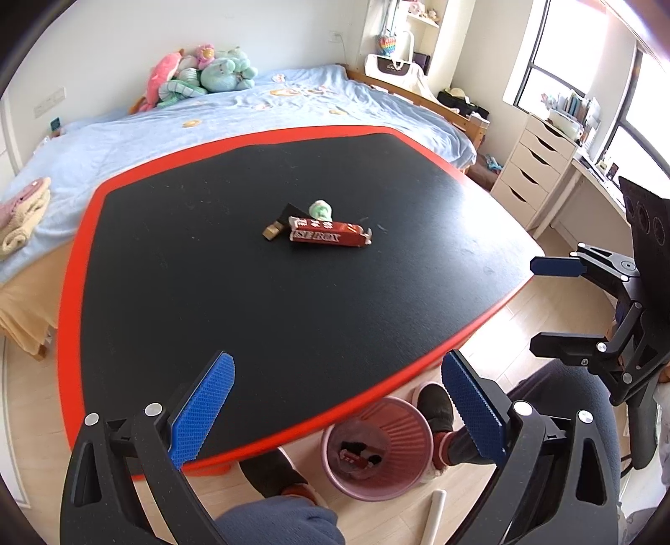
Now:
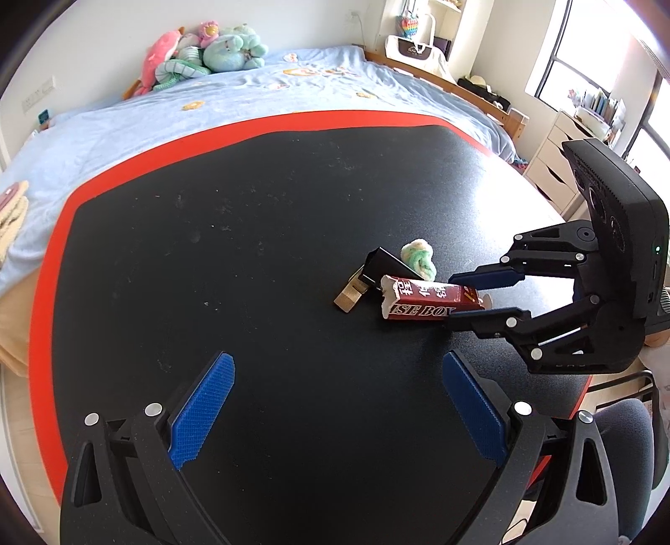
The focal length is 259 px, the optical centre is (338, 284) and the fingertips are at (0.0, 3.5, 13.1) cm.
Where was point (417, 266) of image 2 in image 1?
[316, 215]
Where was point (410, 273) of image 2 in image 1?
[309, 217]
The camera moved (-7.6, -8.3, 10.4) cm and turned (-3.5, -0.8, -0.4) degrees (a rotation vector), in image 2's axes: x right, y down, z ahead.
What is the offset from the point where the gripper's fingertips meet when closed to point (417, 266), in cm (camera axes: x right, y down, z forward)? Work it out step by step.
Match in image 1: (316, 215)
Lens distortion: small
With the camera's turn undone = (316, 215) rotated by (3.5, 0.8, 0.4) degrees = (320, 198)
Disparity in x = 320 - 417 = -97 px
Pixels from centre = 320 - 338 = -18 px
Depth = (focal length * move right - pixels from centre * move ahead) / disparity = (259 * (-7.6) - (-18) * 10.4) / (-97) = (-1968.4 - (-187.2)) / (-97) = -1781.2 / (-97) = 18.4 cm
Right of the camera ~ 5.8 cm
Down from the camera ~ -1.3 cm
From the fingertips = (right, down, depth) - fingertips = (5.8, -1.3, 18.4) - (0.0, 3.5, 13.1) = (5.8, -4.8, 5.3) cm
If I closed now, would that point be between the fingertips? no
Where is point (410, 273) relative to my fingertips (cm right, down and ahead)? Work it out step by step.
Match in image 1: (309, 217)
Lens distortion: small
With the camera's turn undone = (309, 217) rotated by (3.5, 0.8, 0.4) degrees = (313, 200)
Disparity in x = 313 - 410 = -97 px
Pixels from centre = 313 - 338 = -25 px
Depth = (focal length * move right - pixels from centre * move ahead) / disparity = (259 * (-7.6) - (-25) * 10.4) / (-97) = (-1968.4 - (-260)) / (-97) = -1708.4 / (-97) = 17.6 cm
Right of the camera = (x - centre x) * depth / focal length = (410 - 338) * 17.6 / 259 = 4.9 cm
Down from the camera = (y - centre y) * depth / focal length = (273 - 284) * 17.6 / 259 = -0.7 cm
From the fingertips = (right, down, depth) - fingertips = (4.9, -0.7, 17.6) - (0.0, 3.5, 13.1) = (4.9, -4.2, 4.5) cm
If I closed now, would that point be between the fingertips? no
